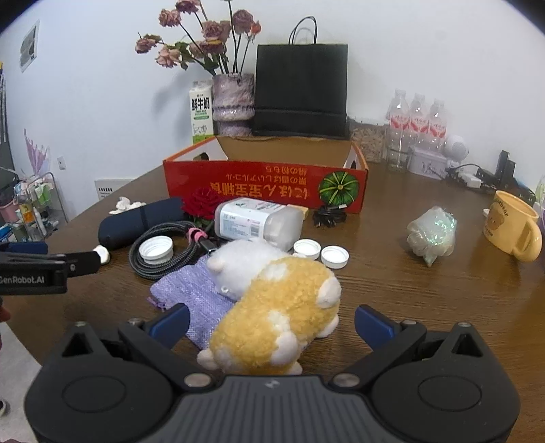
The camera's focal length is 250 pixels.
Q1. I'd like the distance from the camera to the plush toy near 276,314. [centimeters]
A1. Estimated at 14.5 centimeters.

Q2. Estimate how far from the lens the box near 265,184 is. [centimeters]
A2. 37.3 centimeters, roughly.

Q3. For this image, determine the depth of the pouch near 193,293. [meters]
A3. 0.222 meters from the camera.

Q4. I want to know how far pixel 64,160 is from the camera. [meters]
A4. Somewhere near 1.120 meters.

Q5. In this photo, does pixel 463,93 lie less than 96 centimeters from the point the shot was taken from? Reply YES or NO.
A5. YES

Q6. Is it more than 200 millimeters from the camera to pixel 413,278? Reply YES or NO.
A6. YES

